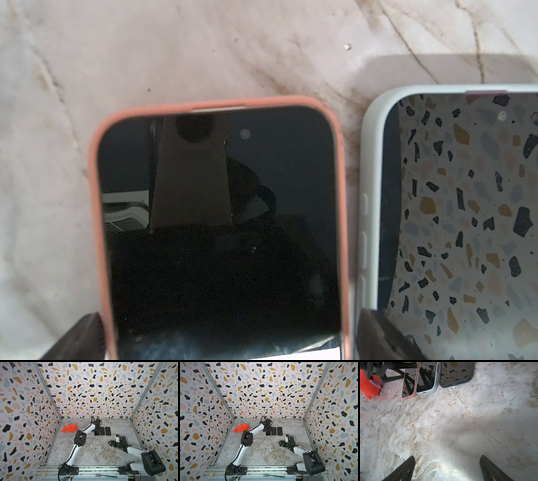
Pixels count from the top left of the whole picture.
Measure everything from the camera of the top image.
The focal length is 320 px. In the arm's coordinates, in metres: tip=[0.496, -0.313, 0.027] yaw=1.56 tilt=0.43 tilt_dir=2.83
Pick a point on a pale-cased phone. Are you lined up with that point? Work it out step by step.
Pale-cased phone: pixel (471, 247)
Spot straight below the gripper: (230, 335)
Offset right in the image ≈ 0.082 m
Offset up in the image ≈ 0.021 m
Image right, in the arm's axes = (cos(yaw), sin(yaw)) = (cos(1.56), sin(1.56)) = (0.011, 1.000)
Image up, in the arm's axes = (-sin(yaw), cos(yaw)) = (-1.000, 0.011)
Move = offset right × image right + offset up × image up = 0.082 × (0.011, 1.000) + 0.021 × (-1.000, 0.011) = (-0.020, 0.082) m
Target = tip + move = (0.496, -0.313) + (-0.020, 0.082) = (0.476, -0.231) m
Distance to move = √((-0.020)² + 0.082²) = 0.084 m
Lined up (within 0.02 m)? 0.084 ≥ 0.02, so no
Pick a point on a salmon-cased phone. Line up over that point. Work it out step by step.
Salmon-cased phone: pixel (220, 227)
Spot straight below the gripper: (230, 335)
Offset right in the image ≈ -0.003 m
Offset up in the image ≈ 0.031 m
Image right, in the arm's axes = (cos(yaw), sin(yaw)) = (cos(1.56), sin(1.56)) = (0.011, 1.000)
Image up, in the arm's axes = (-sin(yaw), cos(yaw)) = (-1.000, 0.011)
Move = offset right × image right + offset up × image up = -0.003 × (0.011, 1.000) + 0.031 × (-1.000, 0.011) = (-0.031, -0.003) m
Target = tip + move = (0.496, -0.313) + (-0.031, -0.003) = (0.465, -0.316) m
Distance to move = √((-0.031)² + (-0.003)²) = 0.031 m
Already lined up (within 0.02 m)? 0.031 ≥ 0.02, so no
